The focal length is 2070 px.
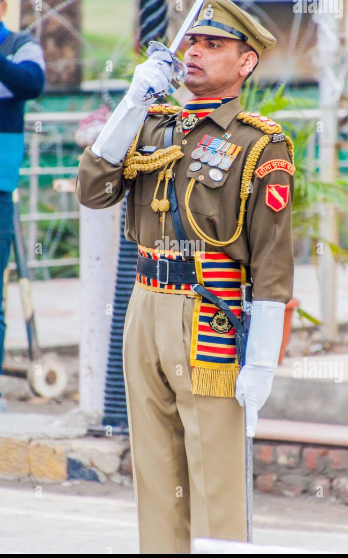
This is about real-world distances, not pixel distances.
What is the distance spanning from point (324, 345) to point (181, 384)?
7.74 metres

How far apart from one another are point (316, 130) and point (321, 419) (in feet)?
12.4

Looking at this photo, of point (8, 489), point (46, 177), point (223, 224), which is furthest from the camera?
point (46, 177)

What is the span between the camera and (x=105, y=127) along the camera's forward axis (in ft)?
21.4

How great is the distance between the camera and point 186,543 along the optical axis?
686cm

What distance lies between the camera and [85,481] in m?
10.4

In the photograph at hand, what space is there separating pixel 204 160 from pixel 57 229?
12973mm

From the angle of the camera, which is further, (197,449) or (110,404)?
(110,404)

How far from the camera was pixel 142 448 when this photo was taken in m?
6.75

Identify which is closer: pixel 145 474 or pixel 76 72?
pixel 145 474

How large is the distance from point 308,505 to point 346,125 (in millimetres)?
7272

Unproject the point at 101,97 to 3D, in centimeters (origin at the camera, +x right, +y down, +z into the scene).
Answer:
(-73, -184, 2093)

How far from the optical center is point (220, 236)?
6550mm

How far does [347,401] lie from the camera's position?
1091 cm

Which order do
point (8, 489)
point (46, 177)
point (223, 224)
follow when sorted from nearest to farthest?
point (223, 224)
point (8, 489)
point (46, 177)

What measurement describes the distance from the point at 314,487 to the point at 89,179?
3966 millimetres

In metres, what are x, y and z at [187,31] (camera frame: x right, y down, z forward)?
(0.04, -0.80, 6.67)

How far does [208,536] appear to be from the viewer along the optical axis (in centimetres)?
659

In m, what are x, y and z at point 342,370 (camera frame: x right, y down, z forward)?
(0.96, 0.52, 11.82)

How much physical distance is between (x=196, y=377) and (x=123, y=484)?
3.91m

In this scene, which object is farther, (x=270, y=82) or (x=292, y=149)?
(x=270, y=82)

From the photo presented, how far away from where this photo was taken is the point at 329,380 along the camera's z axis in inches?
435
